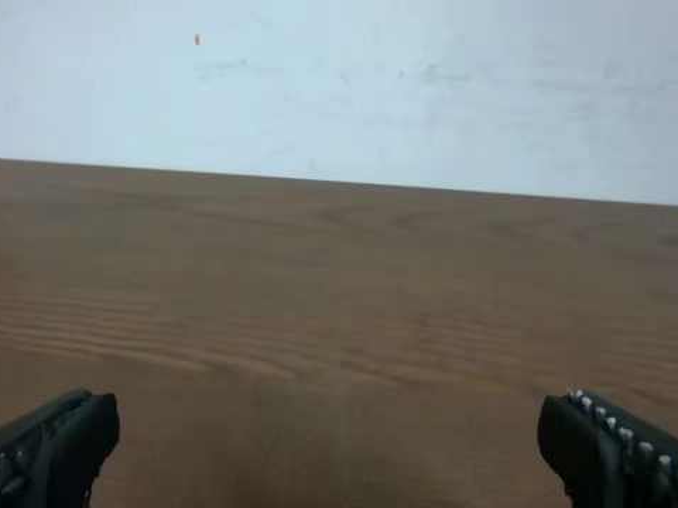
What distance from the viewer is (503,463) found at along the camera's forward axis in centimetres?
27.2

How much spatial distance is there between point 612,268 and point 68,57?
2.189 feet

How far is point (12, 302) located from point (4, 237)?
0.398 ft

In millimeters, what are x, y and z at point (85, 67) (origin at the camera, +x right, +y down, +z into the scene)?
(-313, -231, 558)

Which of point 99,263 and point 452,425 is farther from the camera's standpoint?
point 99,263

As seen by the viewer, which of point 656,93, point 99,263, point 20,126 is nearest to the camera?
point 99,263

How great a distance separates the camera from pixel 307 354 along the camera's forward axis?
0.34 m

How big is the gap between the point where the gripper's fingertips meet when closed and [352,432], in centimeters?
20.4

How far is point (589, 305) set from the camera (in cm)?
41.2

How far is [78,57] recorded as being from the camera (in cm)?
55.2

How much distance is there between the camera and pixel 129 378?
1.015 ft

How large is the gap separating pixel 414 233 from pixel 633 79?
0.32 meters

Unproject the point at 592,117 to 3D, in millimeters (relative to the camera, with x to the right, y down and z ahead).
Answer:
(311, -167, 564)

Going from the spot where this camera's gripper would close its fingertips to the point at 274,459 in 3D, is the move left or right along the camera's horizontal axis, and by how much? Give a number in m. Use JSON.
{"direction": "left", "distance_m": 0.035}

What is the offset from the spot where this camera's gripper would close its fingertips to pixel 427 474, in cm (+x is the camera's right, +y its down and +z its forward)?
(5.3, 9.3, 16.8)

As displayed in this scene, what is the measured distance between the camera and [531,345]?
0.36 meters

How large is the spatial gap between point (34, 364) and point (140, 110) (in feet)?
1.24

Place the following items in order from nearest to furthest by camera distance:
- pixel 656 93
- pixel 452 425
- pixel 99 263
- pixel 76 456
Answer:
pixel 76 456 → pixel 452 425 → pixel 99 263 → pixel 656 93

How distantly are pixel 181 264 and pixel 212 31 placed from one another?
0.947 feet

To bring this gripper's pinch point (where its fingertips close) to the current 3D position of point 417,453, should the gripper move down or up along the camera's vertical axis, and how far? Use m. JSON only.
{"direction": "down", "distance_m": 0.086}

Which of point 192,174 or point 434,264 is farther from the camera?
point 192,174

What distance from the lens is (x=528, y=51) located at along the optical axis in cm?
52.9

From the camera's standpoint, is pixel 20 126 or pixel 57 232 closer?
pixel 57 232

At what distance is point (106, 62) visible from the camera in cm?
55.4

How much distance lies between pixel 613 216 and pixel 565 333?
0.28 metres

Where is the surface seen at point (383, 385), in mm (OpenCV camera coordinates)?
(31, 92, 318)

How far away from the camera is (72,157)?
2.034 ft
